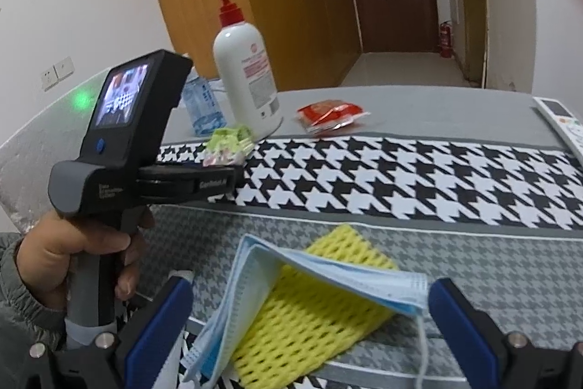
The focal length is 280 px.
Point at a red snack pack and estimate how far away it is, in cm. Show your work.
Location: (328, 115)
Opposite edges: (301, 122), (361, 107)
Size in the image = √((361 − 301)² + (122 − 107)²) = 62 px
True size ≈ 7.4 cm
Depth = focal length × true size / size in the image = 280 × 7.4 / 62 = 33.4 cm
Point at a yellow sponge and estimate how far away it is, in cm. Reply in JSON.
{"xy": [308, 320], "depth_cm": 14.9}
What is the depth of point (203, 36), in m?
1.303
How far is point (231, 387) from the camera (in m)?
0.133
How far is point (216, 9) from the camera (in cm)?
117.2
